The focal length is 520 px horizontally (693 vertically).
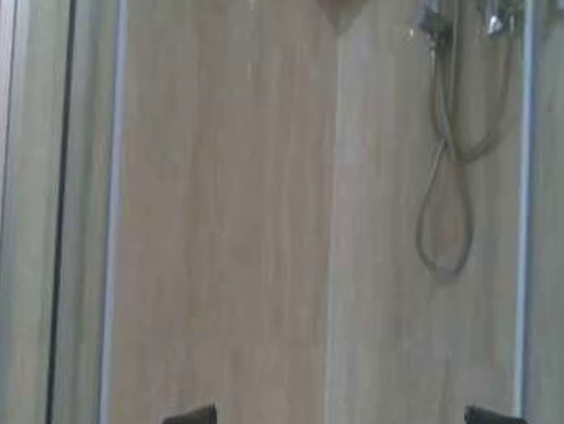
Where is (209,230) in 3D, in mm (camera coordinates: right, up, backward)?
(-175, -35, -1321)

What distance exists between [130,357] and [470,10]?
3.260 feet

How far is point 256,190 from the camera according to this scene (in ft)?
4.628

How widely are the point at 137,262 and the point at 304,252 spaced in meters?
0.489

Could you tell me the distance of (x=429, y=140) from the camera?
4.288 feet

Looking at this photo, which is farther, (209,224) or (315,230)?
(315,230)

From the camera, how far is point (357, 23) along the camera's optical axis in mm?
1558

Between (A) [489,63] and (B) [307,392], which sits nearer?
(A) [489,63]

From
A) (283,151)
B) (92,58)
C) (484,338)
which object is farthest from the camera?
(283,151)

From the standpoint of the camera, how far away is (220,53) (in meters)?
1.365

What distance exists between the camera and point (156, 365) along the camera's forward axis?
1.220 m

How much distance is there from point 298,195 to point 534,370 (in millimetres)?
935

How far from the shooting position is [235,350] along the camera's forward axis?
1.347 metres

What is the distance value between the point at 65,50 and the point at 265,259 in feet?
2.003

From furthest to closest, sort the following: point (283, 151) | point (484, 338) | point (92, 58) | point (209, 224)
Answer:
point (283, 151) → point (209, 224) → point (484, 338) → point (92, 58)

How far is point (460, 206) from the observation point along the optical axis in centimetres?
121.6

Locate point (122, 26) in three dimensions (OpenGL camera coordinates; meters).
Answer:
(-0.201, 0.177, -0.697)

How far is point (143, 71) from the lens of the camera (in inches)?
48.77

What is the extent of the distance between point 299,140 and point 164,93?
0.407m

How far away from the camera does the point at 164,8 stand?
1.278 metres

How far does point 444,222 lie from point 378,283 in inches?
9.07

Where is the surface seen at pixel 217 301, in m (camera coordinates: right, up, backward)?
(-0.157, -0.167, -1.322)

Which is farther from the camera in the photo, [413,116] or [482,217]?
[413,116]
